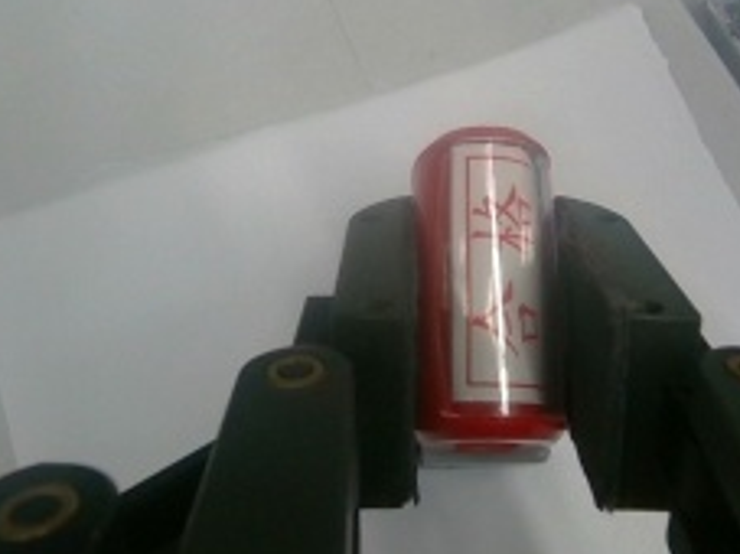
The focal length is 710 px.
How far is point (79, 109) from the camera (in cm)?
14.9
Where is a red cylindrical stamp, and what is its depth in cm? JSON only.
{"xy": [490, 418], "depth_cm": 8.3}
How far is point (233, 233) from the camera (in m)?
0.139
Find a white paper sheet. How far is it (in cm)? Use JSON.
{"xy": [145, 281], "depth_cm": 13.6}
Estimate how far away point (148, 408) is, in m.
0.128
